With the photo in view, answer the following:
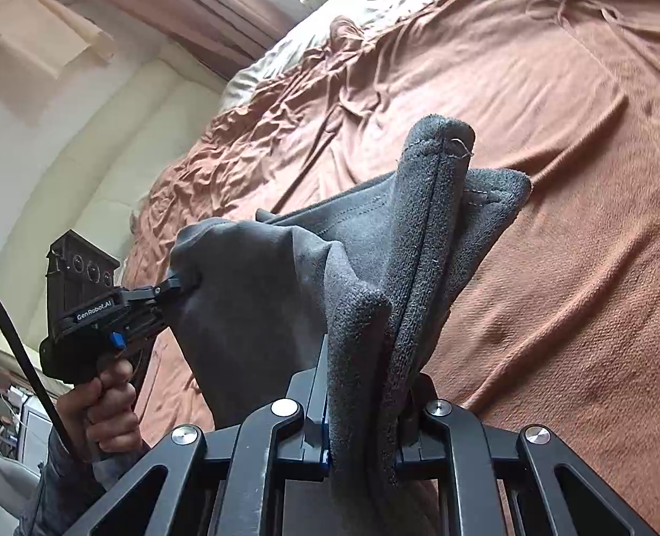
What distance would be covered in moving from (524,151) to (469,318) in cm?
12.5

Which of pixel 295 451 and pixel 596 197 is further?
pixel 596 197

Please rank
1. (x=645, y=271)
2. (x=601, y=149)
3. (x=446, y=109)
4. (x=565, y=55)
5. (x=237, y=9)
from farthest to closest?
(x=237, y=9) → (x=446, y=109) → (x=565, y=55) → (x=601, y=149) → (x=645, y=271)

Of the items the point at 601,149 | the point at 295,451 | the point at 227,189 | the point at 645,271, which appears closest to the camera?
the point at 295,451

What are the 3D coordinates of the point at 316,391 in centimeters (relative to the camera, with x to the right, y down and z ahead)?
(-0.4, 3.4, 8.7)

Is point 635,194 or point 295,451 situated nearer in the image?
point 295,451

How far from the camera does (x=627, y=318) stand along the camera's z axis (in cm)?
10.3

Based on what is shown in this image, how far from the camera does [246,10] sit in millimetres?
973

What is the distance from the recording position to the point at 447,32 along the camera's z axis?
37.4 cm

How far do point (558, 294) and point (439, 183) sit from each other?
11.5 cm

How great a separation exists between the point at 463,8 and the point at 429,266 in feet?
1.69

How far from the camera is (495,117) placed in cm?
23.8

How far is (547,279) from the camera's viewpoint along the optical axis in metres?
0.15

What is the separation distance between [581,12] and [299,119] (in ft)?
1.73

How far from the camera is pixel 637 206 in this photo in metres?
0.11

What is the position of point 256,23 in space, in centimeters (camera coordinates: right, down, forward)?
(-31.7, -94.8, 102.9)

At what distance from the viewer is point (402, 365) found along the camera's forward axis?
0.07 metres

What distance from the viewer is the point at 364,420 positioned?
2.96 inches

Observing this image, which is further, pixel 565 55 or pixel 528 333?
pixel 565 55

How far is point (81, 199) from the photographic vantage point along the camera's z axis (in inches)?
39.92

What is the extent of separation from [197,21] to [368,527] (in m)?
1.53

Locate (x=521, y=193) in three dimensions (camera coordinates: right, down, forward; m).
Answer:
(0.053, -0.020, 0.080)
